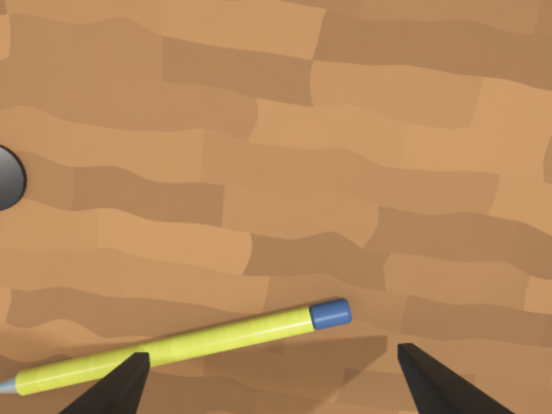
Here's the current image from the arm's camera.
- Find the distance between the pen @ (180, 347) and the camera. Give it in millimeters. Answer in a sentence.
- The pen @ (180, 347) is at a depth of 151 mm.
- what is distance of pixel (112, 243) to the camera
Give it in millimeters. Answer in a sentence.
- The distance between the lens and pixel (112, 243) is 151 mm.
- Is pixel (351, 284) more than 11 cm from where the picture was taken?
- Yep
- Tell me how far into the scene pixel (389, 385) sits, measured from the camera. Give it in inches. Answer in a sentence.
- The camera is separated from pixel (389, 385) by 6.4 in.
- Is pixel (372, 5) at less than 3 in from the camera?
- Nope
